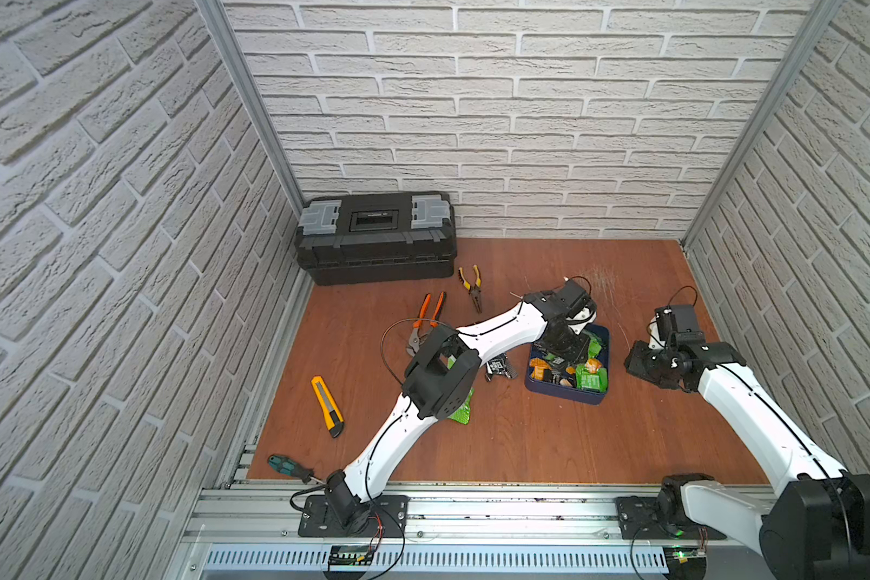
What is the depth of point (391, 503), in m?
0.77
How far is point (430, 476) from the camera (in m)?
0.81
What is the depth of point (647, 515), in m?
0.75
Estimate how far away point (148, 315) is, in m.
0.64
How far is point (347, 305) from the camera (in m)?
1.07
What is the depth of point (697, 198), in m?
1.15
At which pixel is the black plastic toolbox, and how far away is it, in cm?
(397, 235), 100.2 cm
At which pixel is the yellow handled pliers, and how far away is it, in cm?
(468, 285), 110.8 cm
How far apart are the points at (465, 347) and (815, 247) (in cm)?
74.3
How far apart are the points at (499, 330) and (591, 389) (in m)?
0.37
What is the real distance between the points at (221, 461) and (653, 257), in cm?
123.0
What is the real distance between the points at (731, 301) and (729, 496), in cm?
63.5
